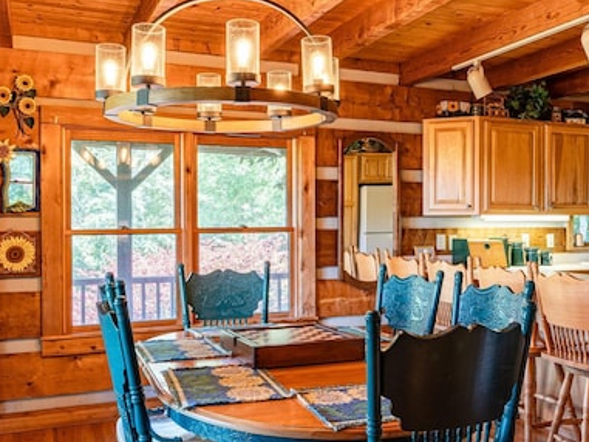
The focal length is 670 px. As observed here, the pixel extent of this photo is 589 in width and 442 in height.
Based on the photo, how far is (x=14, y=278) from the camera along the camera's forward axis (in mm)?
4273

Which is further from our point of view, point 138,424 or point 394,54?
point 394,54

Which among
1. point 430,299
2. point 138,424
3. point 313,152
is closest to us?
point 138,424

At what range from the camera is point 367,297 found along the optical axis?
5.14 m

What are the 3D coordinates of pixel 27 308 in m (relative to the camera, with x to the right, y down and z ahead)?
(-1.70, 0.56, 4.29)

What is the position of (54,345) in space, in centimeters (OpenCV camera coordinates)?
(-154, 80, 431)

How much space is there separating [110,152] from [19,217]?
72 cm

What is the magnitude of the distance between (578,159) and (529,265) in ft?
8.30

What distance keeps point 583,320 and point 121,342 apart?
7.08ft

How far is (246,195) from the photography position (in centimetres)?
488

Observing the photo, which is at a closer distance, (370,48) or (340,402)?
(340,402)

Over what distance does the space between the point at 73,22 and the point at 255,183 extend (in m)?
1.60

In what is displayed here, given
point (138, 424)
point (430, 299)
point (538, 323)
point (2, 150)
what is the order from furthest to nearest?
point (2, 150) > point (538, 323) > point (430, 299) > point (138, 424)

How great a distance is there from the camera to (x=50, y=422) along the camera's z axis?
4283 millimetres

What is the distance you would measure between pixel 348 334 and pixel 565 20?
7.37 feet

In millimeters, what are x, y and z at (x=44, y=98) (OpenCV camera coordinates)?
(-1590, -779, 4326)

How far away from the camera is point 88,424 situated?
4352 mm

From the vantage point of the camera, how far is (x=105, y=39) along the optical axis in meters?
4.48

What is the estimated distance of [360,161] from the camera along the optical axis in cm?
512

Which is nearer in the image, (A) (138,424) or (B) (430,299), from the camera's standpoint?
(A) (138,424)

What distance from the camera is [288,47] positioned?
488 centimetres

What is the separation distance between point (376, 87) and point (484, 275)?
219 centimetres

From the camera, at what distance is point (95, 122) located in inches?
174
